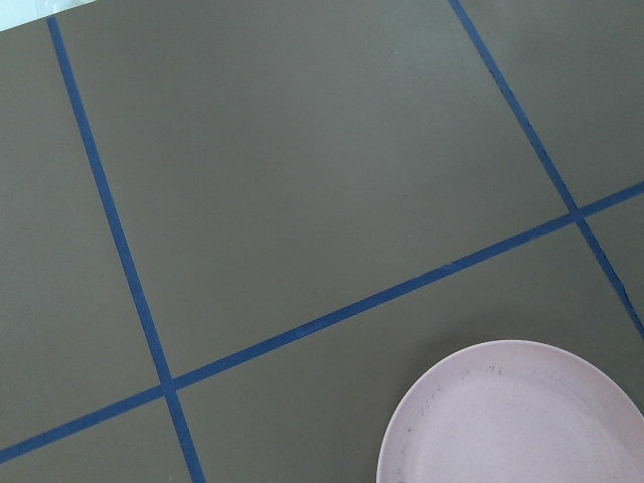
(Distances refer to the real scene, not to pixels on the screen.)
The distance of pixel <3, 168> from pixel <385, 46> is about 392 mm.
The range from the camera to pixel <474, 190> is 446 mm.
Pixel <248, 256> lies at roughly 425 mm from the camera.
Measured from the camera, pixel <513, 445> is 387 mm away.
